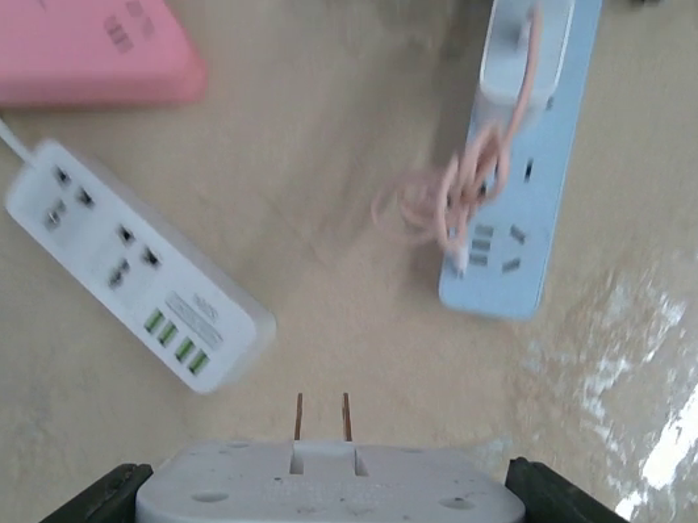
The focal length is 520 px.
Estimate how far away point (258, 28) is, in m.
0.28
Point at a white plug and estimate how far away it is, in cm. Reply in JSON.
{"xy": [502, 61], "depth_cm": 18.5}
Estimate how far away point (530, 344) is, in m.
0.25
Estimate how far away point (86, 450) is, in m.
0.31
